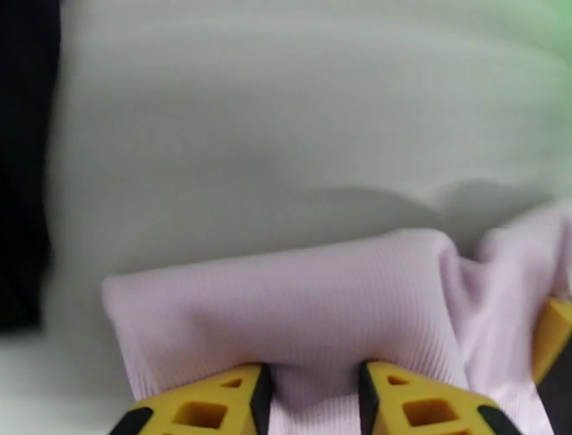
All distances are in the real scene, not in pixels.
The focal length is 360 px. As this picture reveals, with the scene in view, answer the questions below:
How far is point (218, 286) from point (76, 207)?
41 millimetres

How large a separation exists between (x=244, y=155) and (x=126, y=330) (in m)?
0.054

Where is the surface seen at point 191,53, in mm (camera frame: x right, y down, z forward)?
(-25, -42, 84)

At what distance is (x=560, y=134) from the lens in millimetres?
139

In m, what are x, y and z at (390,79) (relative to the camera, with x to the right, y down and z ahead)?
(0.032, -0.043, 0.103)

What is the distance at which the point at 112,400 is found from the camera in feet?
0.276

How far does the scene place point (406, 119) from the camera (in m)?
0.106

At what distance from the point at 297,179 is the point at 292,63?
32 millimetres

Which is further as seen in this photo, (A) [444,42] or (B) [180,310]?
(A) [444,42]

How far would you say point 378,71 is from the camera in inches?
4.00

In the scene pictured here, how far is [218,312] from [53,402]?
0.209ft

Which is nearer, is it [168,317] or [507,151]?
[168,317]

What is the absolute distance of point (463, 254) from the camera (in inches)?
4.69

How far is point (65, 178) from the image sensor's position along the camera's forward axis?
0.077m

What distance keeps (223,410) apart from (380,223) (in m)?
0.069

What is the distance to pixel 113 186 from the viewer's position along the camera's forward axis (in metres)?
0.081

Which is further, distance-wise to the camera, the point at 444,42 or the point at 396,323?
the point at 444,42

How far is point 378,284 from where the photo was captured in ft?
0.296

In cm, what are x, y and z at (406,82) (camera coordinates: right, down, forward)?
(3.8, -4.3, 10.5)

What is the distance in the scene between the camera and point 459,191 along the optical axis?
4.56 inches

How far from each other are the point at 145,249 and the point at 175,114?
0.112ft
